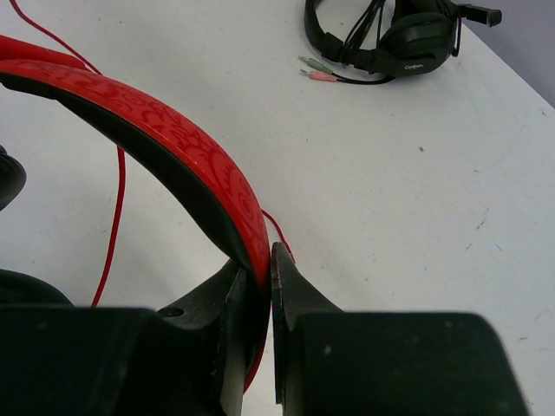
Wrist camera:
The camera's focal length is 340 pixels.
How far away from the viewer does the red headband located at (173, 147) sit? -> Around 96 mm.
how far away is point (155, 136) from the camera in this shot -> Around 95 mm.
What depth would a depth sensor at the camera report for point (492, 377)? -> Around 31 mm.
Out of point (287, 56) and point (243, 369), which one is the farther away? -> Point (287, 56).
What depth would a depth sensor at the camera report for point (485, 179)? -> Around 415 mm.
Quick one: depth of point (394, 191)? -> Around 391 mm.
